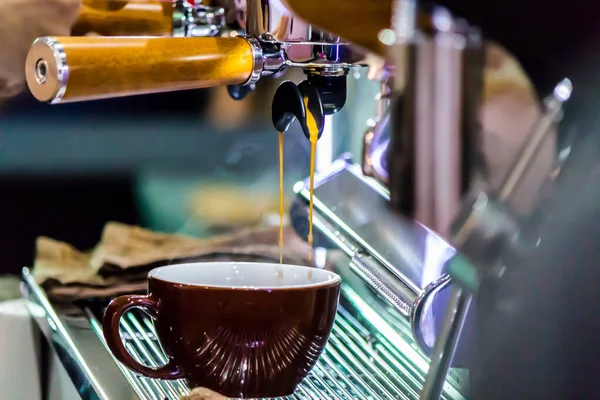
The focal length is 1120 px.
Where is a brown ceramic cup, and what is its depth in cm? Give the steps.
Position in the image: (233, 324)
Edge pixels: (103, 328), (333, 320)
Size in pixels = sqrt((333 - 103)^2 + (328 - 320)^2) = 230 px
Actual size: about 11.6 cm
Distance from the camera = focal length * actual size / size in pixels = 1120 * 11.6 / 230 = 56.5 cm
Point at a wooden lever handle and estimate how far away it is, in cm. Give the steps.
Position in the image: (133, 65)
Edge pixels: (25, 71), (253, 59)
Size in pixels = sqrt((253 - 25)^2 + (71 - 59)^2) = 228 px
Actual size: about 10.5 cm
Distance from the camera = focal length * actual size / size in pixels = 1120 * 10.5 / 228 = 51.6 cm
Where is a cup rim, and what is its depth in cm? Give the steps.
Position in the image: (254, 289)
Edge pixels: (148, 275), (340, 281)
Size in pixels = sqrt((340 - 148)^2 + (281 - 275)^2) = 192 px
Actual size: about 10.0 cm
Distance from the camera = focal length * actual size / size in pixels = 1120 * 10.0 / 192 = 58.3 cm
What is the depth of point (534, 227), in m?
0.41
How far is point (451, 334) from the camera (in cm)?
44.8
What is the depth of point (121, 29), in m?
0.74
